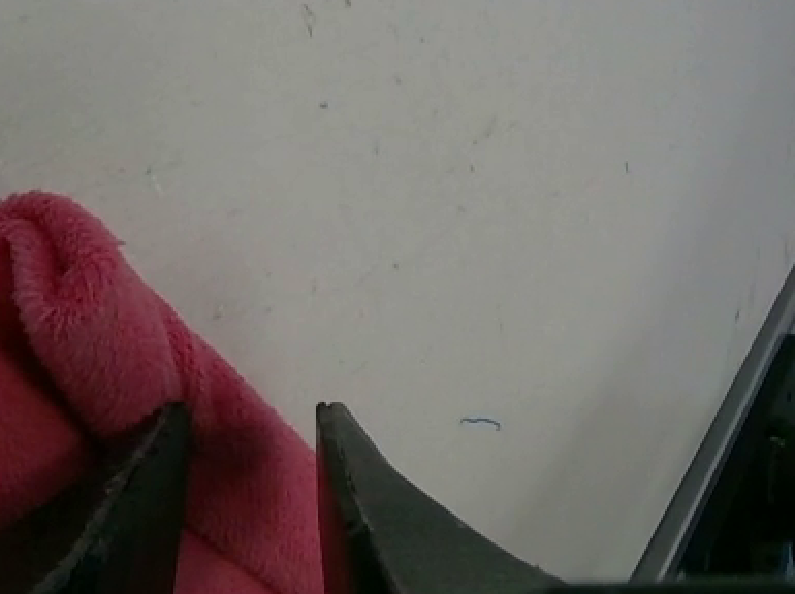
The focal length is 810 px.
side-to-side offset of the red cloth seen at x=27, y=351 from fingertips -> Compared with the fingertips, the red cloth seen at x=27, y=351 sits off to the side by 1.4 inches to the left.
